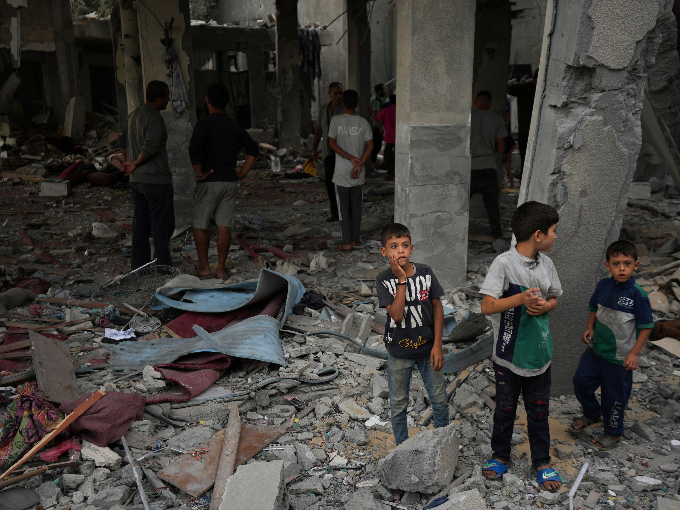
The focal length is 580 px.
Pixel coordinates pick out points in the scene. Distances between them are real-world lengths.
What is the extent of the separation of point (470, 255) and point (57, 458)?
5.29 metres

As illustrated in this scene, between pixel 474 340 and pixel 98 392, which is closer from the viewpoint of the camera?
pixel 98 392

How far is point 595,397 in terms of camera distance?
3.62m

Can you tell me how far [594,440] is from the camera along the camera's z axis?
3.45 m

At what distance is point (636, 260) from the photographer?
10.6 ft

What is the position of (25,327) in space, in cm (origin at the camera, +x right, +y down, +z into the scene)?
(-276, 63, 502)

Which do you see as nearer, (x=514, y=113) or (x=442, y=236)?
(x=442, y=236)

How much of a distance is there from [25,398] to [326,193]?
887 cm

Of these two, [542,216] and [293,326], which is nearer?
[542,216]

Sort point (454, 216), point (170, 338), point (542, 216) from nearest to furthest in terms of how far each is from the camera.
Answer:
point (542, 216)
point (170, 338)
point (454, 216)

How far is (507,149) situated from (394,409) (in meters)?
8.44

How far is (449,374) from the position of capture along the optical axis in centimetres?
436

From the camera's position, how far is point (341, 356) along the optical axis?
15.4ft

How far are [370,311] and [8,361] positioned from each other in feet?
10.2

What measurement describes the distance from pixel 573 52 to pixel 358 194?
4.23 metres

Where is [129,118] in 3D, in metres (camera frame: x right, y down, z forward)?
(-2.19, -1.41, 5.94)

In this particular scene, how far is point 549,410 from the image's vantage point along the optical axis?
3.74m

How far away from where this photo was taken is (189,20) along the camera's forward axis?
26.9 ft

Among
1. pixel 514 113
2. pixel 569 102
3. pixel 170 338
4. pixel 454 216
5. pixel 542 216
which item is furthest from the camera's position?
pixel 514 113

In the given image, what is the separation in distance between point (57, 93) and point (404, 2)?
17915 millimetres

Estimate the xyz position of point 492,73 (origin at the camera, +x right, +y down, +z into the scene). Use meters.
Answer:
(2.45, -2.91, 9.27)

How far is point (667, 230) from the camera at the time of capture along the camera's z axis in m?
8.27

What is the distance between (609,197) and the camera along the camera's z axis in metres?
3.63
